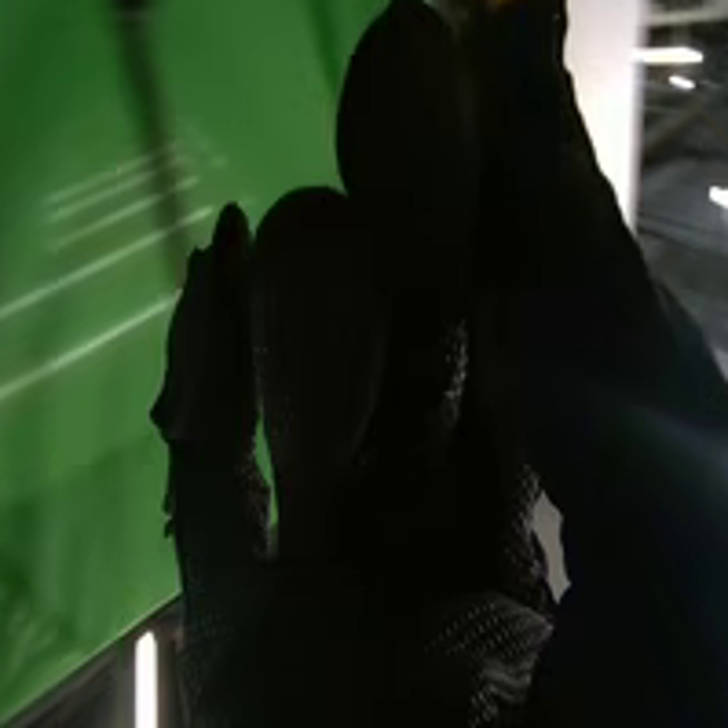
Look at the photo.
[request] What is the depth value of the point at 64,422?
Options: 1.1 m | 2.0 m | 3.6 m | 0.6 m
[reply] 1.1 m
[request] Estimate how far the point at 137,539 lies from the point at 60,345 in the physical scene.
Options: 1.0 m | 0.7 m | 0.4 m | 1.6 m
[reply] 0.4 m
[request] Between the point at 60,345 and the point at 601,12, which is further from where the shot was taken?
Options: the point at 60,345 | the point at 601,12
[reply] the point at 601,12
